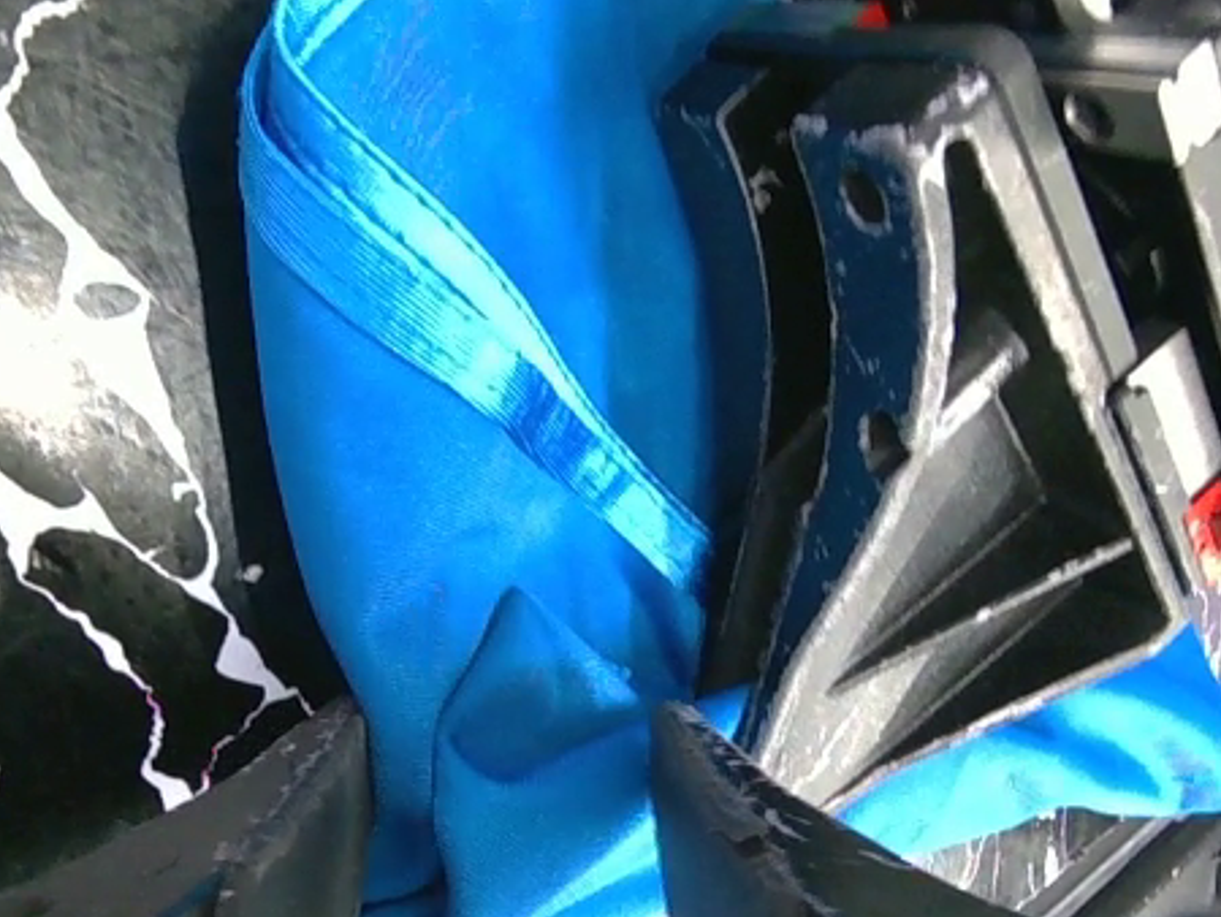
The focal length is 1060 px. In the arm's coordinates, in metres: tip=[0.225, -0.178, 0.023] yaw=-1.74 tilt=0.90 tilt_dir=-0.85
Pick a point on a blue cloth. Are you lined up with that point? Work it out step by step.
Blue cloth: pixel (487, 362)
Where the gripper would land if it went straight down: (509, 726)
Error right in the image: about -0.003 m
Error up in the image: about 0.050 m
Image right, in the arm's axes = (cos(yaw), sin(yaw)) = (cos(-1.74), sin(-1.74)) = (-0.168, -0.986)
Image up, in the arm's axes = (-sin(yaw), cos(yaw)) = (0.986, -0.168)
Move = error right * image right + error up * image up = -0.003 * (-0.168, -0.986) + 0.050 * (0.986, -0.168) = (0.050, -0.005) m
Goal = tip + move = (0.225, -0.178) + (0.050, -0.005) = (0.275, -0.183) m
Distance to move = sqrt(0.050^2 + (-0.005)^2) = 0.050 m
Lined up (within 0.02 m)? 0.050 >= 0.02, so no
